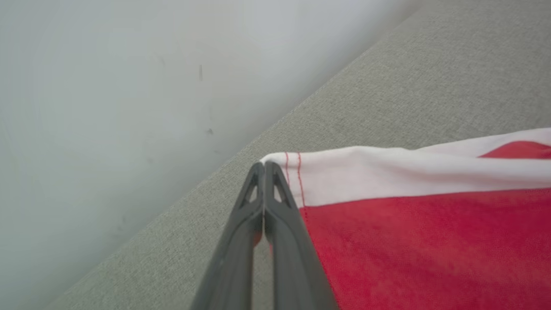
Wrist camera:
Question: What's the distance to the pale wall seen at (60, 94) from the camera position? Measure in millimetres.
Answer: 202

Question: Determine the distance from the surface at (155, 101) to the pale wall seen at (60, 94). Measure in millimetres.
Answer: 86

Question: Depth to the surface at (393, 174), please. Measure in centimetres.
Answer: 16.3

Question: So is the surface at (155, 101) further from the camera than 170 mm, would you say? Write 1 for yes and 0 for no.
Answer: 1

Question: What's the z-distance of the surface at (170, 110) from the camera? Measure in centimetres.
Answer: 28.5

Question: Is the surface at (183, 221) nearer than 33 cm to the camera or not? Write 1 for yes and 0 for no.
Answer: 1

